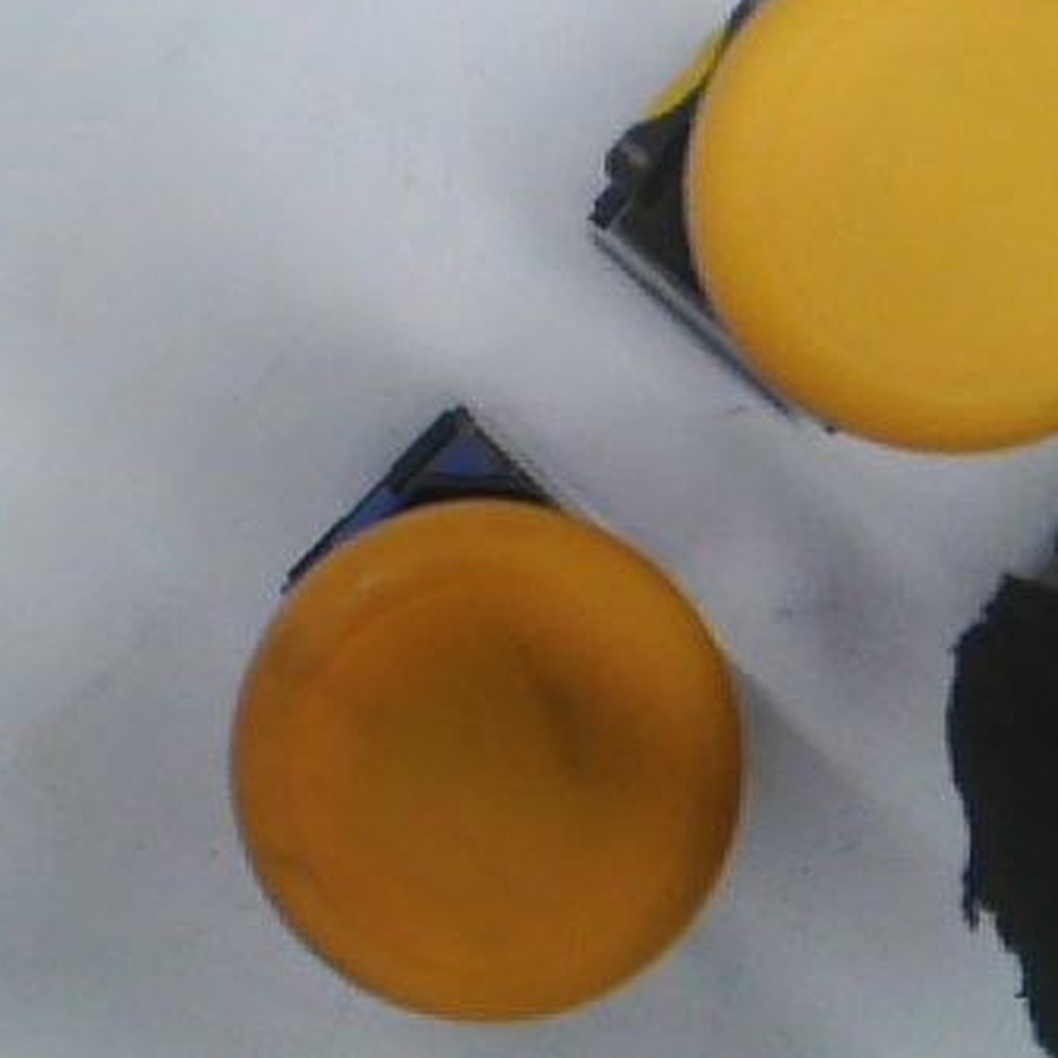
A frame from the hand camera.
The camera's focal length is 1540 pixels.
measured depth of the yellow button: 0.113 m
the yellow button width across: 0.038 m
